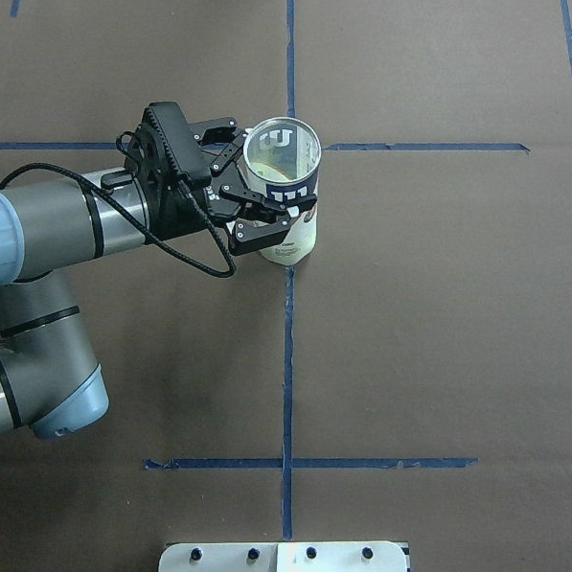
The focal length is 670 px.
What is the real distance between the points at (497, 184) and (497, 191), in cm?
1.1
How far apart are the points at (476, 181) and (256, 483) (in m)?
0.466
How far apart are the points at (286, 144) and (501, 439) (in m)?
0.416
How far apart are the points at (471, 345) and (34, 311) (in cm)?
49.2
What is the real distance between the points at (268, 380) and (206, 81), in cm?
42.1
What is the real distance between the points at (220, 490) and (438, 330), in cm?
31.3
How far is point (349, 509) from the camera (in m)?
0.739
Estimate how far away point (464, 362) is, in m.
0.796
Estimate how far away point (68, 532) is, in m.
0.729
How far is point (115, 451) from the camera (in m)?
0.758
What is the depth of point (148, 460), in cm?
75.8
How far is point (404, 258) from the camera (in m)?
0.848
